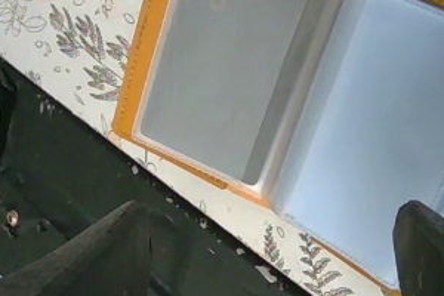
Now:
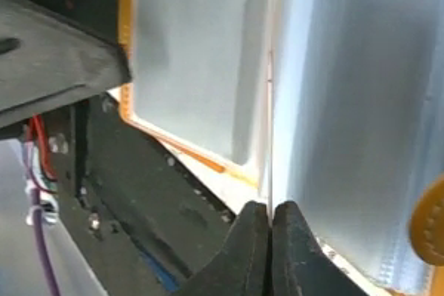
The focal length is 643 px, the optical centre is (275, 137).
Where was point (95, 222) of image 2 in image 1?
[13, 219]
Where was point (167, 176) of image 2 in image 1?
[129, 183]
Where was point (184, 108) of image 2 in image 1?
[202, 132]
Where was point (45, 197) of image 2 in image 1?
out of view
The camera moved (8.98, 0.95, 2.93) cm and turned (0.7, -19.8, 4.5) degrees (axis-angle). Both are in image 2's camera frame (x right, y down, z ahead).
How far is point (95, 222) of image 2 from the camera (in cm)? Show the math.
In image 1: (13, 219)
Lens distortion: small
Corrected for the turn = (13, 219) rotated by (-0.7, 19.8, -4.5) degrees = (255, 231)
Disparity in x = 255 - 95 = 160 px
Pixels from centre = 255 - 275 = -20 px
Depth = (focal length * move right - pixels from centre * move ahead) / disparity = (643 * 8.98 - (-20) * 2.93) / 160 = (5774.14 - (-58.6)) / 160 = 5832.74 / 160 = 36.5 cm
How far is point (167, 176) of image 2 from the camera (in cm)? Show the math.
In image 1: (129, 183)
Lens distortion: small
Corrected for the turn = (129, 183) rotated by (-0.7, 19.8, -4.5) degrees = (358, 193)
Disparity in x = 358 - 167 = 191 px
Pixels from centre = 358 - 275 = 83 px
Depth = (focal length * move right - pixels from centre * move ahead) / disparity = (643 * 8.98 - 83 * 2.93) / 191 = (5774.14 - 243.19) / 191 = 5530.95 / 191 = 29.0 cm
